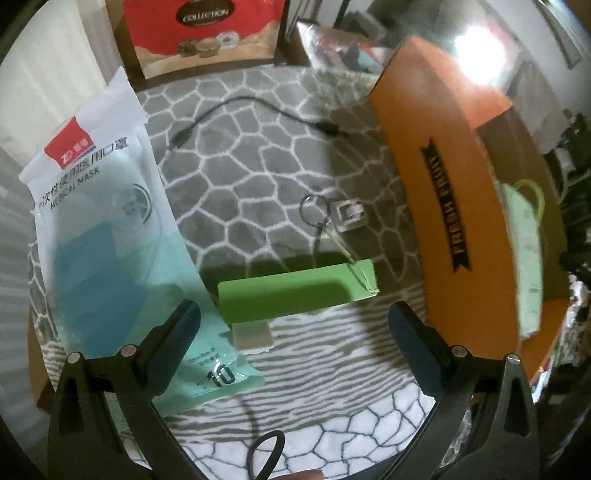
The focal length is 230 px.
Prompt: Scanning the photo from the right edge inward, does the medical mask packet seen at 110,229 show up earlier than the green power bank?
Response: no

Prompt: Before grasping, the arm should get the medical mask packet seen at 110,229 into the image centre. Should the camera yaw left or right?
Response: left

